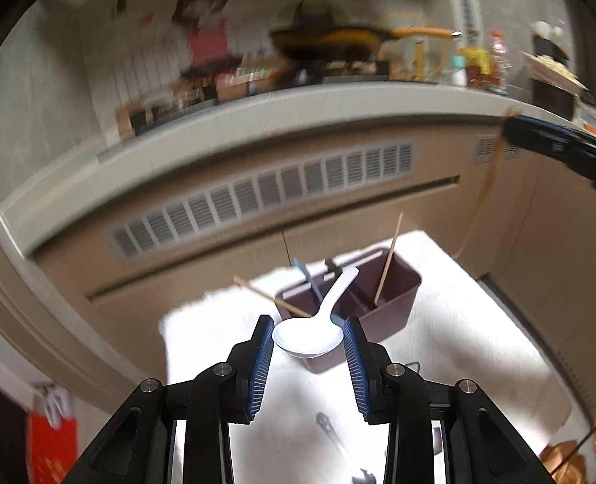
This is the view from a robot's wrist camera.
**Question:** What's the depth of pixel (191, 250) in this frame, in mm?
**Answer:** Pixel (191, 250) sits about 401 mm away.

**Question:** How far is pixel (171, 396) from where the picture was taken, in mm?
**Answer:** 63 mm.

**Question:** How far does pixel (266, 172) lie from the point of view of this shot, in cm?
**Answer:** 37.0 cm or so.

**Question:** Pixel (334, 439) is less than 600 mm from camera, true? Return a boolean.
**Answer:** True

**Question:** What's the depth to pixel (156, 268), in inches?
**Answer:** Looks like 16.0 in.

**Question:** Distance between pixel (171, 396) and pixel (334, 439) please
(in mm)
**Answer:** Around 292 mm.

